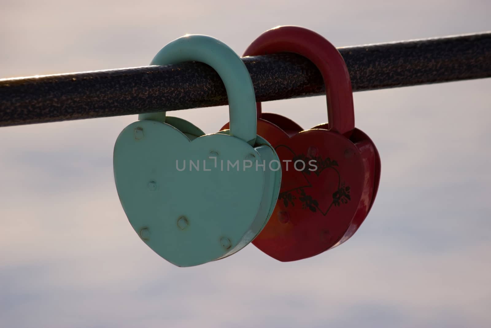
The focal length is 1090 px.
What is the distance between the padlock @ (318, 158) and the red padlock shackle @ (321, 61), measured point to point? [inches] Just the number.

1.8

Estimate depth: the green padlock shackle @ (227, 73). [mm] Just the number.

418

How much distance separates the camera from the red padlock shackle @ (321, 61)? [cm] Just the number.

46.0

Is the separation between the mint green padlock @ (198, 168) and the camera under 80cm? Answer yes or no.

yes

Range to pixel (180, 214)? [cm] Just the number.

44.6

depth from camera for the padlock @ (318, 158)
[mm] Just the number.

483

